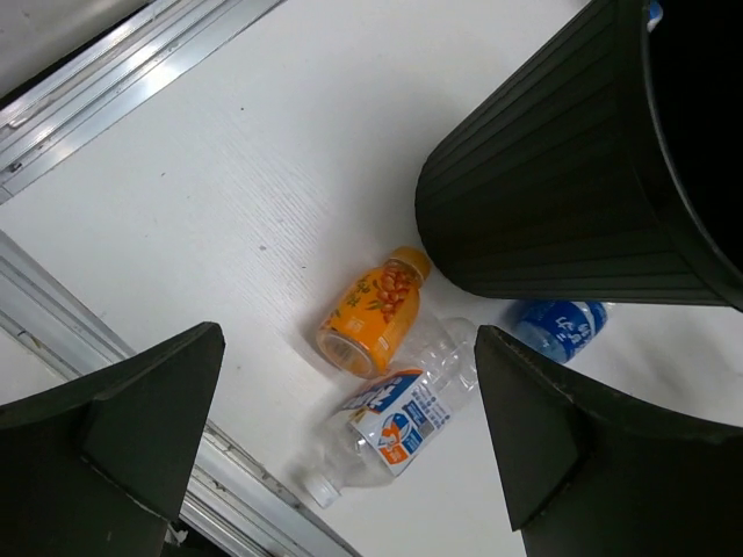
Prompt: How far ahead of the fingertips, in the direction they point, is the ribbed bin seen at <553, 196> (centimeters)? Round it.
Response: 13 centimeters more.

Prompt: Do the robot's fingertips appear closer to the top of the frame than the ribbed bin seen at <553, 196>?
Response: No.

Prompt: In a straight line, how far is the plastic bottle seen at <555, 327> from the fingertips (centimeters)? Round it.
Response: Looks like 35 centimeters.

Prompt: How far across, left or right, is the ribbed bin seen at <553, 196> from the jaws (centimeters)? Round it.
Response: Estimate: 12 centimeters right.

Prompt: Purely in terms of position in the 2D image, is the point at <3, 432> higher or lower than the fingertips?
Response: The point at <3, 432> is lower in the 2D image.

